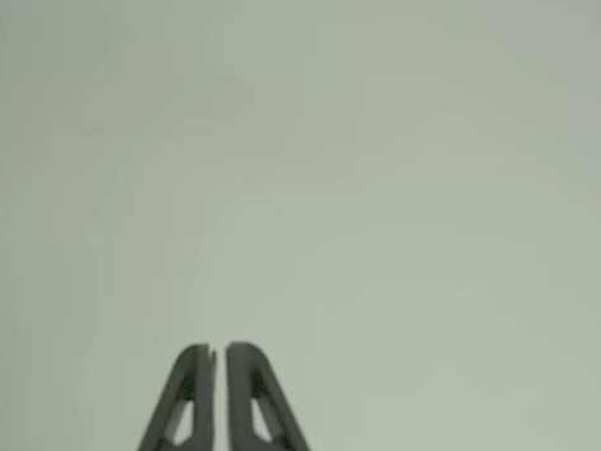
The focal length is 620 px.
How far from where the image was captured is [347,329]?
723 mm

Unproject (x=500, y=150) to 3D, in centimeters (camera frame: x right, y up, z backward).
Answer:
(19.5, 7.1, -65.9)

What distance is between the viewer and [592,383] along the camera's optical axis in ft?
2.58

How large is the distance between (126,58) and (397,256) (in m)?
0.35

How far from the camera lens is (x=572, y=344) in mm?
760

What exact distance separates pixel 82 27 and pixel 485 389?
61.1cm

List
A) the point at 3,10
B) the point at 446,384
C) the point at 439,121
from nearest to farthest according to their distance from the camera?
1. the point at 3,10
2. the point at 439,121
3. the point at 446,384

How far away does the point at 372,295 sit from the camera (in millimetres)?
709

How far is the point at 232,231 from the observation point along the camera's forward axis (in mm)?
659

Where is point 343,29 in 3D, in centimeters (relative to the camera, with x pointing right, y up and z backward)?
(3.6, 17.5, -59.6)

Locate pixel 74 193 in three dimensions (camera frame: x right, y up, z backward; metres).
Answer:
(-0.233, 0.035, -0.623)

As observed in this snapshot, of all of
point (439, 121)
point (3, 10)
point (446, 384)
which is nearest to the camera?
point (3, 10)

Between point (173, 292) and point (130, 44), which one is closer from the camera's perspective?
point (130, 44)

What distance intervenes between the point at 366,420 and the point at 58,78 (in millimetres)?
536

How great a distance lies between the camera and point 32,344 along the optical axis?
0.69 meters

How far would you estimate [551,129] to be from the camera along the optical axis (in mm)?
655

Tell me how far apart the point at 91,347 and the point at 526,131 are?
51.9cm

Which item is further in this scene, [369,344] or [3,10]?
[369,344]

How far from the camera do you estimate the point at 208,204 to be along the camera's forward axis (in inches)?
25.38

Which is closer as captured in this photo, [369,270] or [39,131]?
[39,131]

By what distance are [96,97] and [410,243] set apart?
1.172 feet

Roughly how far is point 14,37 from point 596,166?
0.58 m

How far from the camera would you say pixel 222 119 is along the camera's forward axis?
613mm
